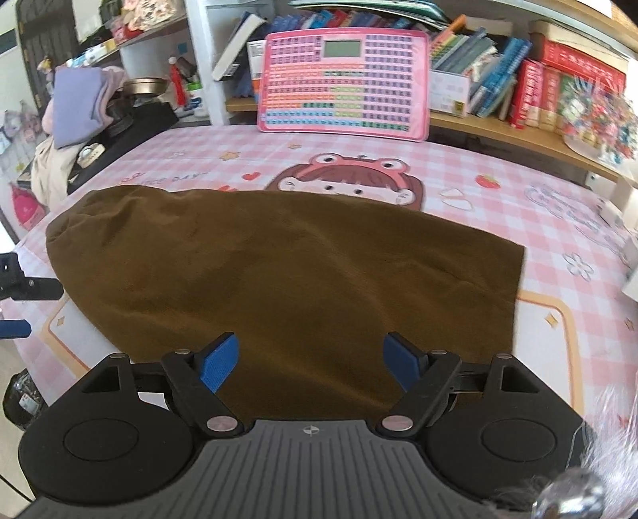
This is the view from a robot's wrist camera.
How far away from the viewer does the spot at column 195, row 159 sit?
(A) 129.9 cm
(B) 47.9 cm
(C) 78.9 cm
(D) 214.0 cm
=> B
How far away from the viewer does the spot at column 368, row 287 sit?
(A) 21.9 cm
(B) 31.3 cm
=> A
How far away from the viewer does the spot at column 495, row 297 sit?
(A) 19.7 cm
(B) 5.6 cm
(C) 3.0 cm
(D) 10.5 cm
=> A
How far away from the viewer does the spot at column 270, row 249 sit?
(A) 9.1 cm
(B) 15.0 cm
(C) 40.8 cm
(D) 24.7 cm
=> D
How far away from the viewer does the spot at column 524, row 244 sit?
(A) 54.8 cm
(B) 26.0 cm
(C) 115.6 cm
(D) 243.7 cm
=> B
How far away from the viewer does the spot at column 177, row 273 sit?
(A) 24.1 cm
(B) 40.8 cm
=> A
